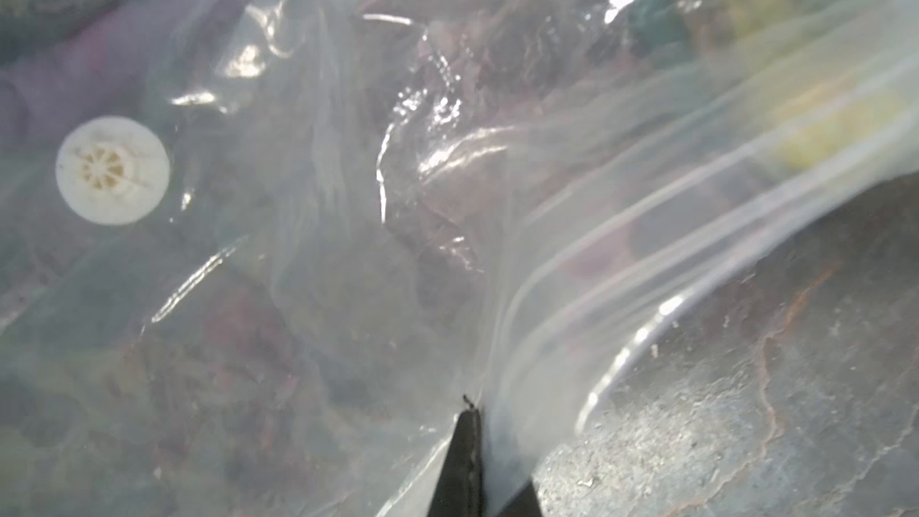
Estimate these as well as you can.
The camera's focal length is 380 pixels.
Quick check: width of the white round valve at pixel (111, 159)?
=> 60 mm or so.
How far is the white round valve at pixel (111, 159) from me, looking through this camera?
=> Looks like 213 mm.
